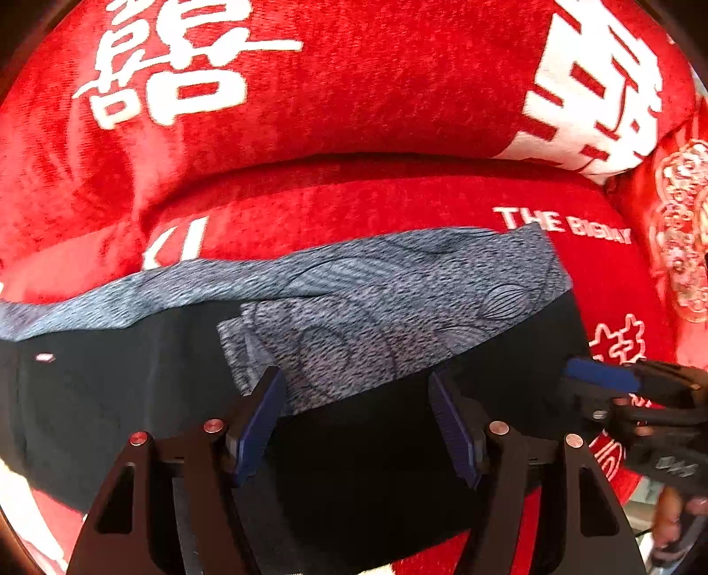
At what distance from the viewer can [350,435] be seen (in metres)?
0.125

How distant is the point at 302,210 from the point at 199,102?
0.112 meters

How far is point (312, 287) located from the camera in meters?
0.154

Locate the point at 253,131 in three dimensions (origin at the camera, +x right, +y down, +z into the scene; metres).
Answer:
(-0.070, -0.114, 0.152)

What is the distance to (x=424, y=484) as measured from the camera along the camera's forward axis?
11.6 cm

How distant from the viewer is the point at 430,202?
0.655 feet

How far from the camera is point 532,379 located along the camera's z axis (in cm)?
14.1

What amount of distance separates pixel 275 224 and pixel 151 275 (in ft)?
0.330

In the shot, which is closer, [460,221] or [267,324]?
[267,324]

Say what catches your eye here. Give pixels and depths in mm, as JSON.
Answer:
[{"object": "red sofa seat", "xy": [398, 199], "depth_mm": 198}]

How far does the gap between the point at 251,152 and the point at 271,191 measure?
0.119ft

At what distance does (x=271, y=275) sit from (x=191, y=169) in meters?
0.113

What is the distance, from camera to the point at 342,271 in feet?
0.513

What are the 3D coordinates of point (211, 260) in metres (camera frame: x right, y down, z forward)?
(-0.096, -0.026, 0.162)

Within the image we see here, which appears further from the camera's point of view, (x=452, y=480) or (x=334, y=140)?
(x=334, y=140)

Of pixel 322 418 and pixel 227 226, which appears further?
pixel 227 226

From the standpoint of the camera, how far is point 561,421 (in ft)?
0.433

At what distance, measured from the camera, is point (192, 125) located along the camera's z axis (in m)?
0.132
